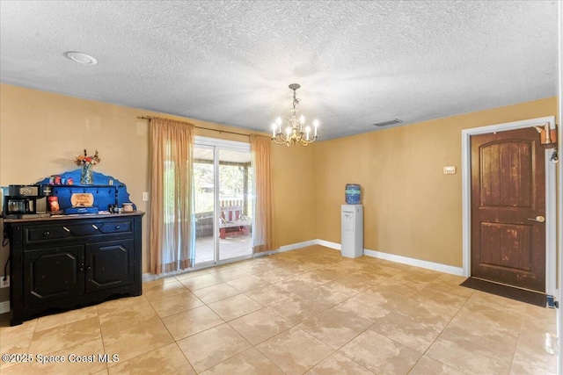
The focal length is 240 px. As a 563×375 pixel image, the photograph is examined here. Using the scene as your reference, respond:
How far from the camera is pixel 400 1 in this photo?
159 cm

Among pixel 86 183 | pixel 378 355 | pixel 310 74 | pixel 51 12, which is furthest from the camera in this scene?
pixel 86 183

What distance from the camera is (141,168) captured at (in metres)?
3.73

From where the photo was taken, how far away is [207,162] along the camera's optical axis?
4453 millimetres

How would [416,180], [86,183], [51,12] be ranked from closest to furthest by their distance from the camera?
[51,12]
[86,183]
[416,180]

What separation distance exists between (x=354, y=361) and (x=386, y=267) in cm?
267

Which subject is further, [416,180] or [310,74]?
[416,180]

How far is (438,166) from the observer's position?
13.6 feet

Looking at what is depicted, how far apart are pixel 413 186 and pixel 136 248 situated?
460cm

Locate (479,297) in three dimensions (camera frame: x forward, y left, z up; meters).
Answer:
(3.14, -2.56, -1.42)

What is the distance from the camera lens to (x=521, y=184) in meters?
3.37

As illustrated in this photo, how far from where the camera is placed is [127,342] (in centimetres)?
224

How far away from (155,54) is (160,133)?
5.91 ft

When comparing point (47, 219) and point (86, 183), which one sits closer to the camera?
point (47, 219)

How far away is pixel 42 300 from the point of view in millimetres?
2646

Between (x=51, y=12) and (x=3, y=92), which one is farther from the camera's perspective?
(x=3, y=92)

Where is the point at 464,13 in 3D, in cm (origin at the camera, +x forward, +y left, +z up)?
(169, -127, 121)

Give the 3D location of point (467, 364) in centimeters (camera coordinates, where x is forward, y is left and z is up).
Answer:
(196, -150, -143)

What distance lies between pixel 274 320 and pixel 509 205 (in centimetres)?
362

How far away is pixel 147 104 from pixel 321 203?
168 inches

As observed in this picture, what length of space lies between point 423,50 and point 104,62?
2.96 metres

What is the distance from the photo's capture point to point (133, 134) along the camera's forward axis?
12.1 ft

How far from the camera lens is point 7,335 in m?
2.34
